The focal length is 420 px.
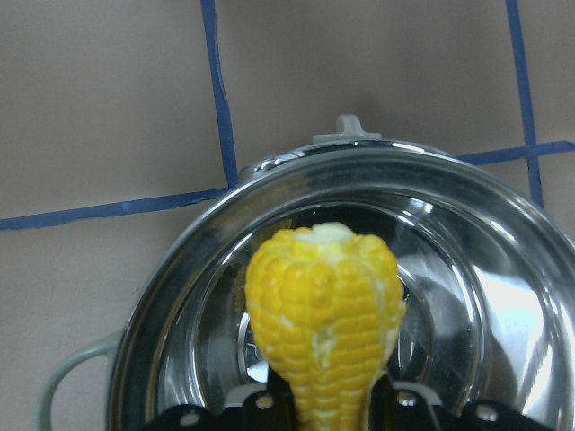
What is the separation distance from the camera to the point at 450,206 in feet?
0.671

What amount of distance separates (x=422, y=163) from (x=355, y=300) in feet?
0.298

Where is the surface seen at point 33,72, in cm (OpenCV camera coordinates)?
(-16.7, -9.1, 26.7)

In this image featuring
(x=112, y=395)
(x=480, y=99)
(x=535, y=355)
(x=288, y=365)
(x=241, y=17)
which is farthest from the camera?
(x=480, y=99)

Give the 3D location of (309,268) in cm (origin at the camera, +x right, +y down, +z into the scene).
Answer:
(0.4, 1.5, 11.7)

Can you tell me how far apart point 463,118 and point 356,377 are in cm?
23.5

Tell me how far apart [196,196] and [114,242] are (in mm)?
60

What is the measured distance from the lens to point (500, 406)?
107 mm

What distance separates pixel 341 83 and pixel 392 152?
0.127 meters

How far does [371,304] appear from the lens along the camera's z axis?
118mm

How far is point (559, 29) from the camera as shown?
30.2 centimetres

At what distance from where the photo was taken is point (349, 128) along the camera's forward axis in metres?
0.267

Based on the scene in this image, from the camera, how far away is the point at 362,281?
0.383 feet

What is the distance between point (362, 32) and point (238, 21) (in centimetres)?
8.4

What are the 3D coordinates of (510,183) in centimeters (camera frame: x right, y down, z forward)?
(15.9, -2.3, 31.0)

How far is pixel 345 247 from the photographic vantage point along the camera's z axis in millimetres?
124

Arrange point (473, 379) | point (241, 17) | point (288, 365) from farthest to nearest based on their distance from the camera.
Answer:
point (241, 17)
point (473, 379)
point (288, 365)

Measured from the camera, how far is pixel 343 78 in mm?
289

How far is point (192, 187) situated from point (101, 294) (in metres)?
0.091

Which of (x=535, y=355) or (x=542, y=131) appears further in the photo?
(x=542, y=131)

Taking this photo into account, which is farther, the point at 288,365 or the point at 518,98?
the point at 518,98

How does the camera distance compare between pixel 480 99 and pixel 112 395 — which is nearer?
pixel 112 395

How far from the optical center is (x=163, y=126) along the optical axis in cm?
27.6
